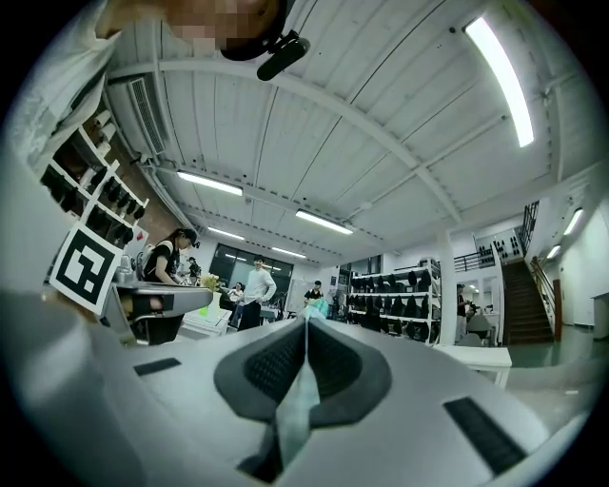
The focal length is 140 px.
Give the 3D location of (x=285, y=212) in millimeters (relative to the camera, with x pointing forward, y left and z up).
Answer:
(3244, 496, 795)

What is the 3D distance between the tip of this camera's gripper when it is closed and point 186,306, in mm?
147

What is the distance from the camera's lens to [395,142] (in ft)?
3.825

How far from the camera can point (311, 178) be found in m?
2.173

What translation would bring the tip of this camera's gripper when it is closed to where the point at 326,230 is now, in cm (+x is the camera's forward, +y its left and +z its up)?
(361.3, -51.8, 47.9)

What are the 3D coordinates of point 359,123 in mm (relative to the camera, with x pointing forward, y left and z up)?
(1083, -499, 1194)

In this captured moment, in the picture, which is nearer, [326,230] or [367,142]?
[367,142]

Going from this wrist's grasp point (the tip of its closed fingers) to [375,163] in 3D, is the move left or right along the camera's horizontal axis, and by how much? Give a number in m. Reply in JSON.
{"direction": "right", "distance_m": 0.923}

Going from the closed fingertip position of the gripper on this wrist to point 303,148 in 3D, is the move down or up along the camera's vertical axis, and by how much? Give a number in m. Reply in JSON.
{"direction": "up", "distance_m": 1.361}

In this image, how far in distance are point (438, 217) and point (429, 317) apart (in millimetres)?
1919

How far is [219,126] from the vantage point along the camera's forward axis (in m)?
1.401

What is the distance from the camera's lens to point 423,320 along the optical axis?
1.702 m

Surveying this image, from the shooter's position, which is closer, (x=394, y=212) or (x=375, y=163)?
(x=375, y=163)

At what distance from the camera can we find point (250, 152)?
1.828m

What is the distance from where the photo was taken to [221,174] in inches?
90.88

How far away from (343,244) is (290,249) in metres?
1.738

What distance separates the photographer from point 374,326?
2183 mm

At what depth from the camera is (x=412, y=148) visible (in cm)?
130.7

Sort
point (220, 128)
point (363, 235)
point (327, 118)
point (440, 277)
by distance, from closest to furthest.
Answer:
1. point (327, 118)
2. point (220, 128)
3. point (440, 277)
4. point (363, 235)

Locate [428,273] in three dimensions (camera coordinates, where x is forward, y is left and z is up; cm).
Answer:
(188.3, -194.8, -42.7)

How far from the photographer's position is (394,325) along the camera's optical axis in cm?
215.3

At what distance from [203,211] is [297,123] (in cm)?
389.4

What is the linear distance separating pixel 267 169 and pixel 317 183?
33.17 inches

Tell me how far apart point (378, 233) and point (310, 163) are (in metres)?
2.424

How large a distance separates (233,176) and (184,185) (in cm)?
160.9

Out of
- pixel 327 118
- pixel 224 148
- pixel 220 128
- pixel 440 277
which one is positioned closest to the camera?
pixel 327 118

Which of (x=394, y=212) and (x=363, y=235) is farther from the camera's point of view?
(x=363, y=235)
